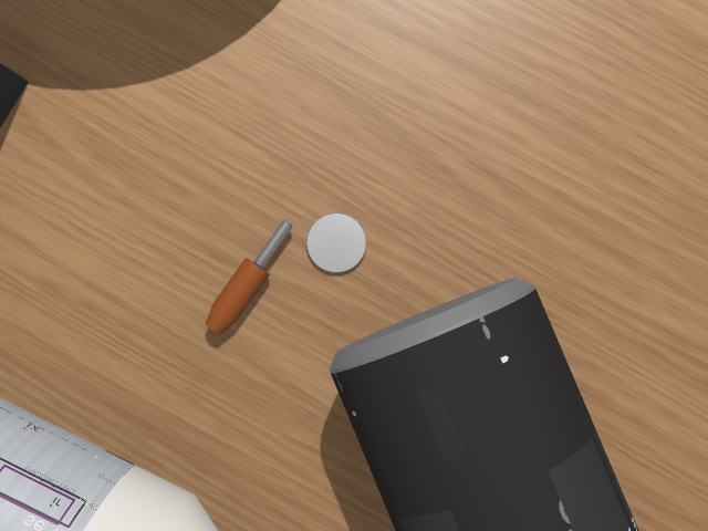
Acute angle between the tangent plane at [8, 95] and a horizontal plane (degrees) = 90
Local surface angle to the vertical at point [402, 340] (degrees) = 44
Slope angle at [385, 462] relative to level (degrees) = 56
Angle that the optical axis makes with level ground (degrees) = 87
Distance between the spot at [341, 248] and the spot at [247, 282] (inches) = 1.3
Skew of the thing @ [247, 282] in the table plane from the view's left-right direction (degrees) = 55
